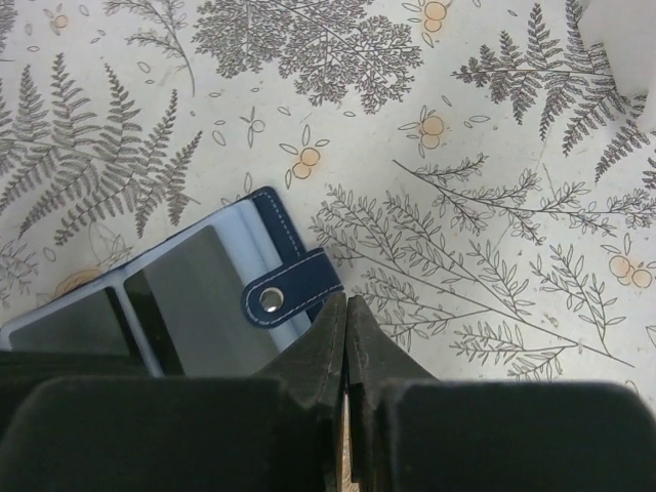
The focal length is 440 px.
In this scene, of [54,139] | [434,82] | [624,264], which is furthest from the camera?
[54,139]

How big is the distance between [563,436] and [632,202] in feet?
0.67

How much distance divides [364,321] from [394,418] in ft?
0.27

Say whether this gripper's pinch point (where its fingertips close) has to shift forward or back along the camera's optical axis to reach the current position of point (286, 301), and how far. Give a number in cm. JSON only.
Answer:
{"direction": "forward", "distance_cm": 4.1}

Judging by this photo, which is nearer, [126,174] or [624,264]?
[624,264]

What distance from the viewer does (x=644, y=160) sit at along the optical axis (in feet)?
0.63

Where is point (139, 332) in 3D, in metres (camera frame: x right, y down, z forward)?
(-0.086, 0.040, 0.207)

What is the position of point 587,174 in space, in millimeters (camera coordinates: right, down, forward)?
(118, -32, 196)

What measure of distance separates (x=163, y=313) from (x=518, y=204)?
0.557 feet

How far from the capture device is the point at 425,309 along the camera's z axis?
199 millimetres

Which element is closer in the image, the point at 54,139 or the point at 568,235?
the point at 568,235

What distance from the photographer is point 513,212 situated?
0.20 meters

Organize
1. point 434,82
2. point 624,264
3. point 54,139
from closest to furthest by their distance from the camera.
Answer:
point 624,264 < point 434,82 < point 54,139

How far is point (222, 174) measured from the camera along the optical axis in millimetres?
223

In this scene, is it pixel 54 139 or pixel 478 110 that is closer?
pixel 478 110

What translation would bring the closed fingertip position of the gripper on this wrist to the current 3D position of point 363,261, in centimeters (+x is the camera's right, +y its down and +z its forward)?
(1.0, -1.3, 5.7)

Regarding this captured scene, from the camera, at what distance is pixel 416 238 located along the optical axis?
0.20 metres

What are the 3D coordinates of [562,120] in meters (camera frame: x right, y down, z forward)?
(0.109, -0.058, 0.201)

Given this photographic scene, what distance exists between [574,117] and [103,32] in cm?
24.7

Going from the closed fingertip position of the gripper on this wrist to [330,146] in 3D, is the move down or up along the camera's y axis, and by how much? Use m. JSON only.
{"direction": "up", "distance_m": 0.069}

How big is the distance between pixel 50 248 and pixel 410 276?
0.18 metres

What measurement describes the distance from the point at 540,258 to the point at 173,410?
19.4 centimetres

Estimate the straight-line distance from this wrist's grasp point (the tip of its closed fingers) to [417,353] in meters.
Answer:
0.07

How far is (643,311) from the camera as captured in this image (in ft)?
0.60

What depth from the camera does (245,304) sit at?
187 mm

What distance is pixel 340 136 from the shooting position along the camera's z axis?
0.709 feet

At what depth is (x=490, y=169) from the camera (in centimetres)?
20.3
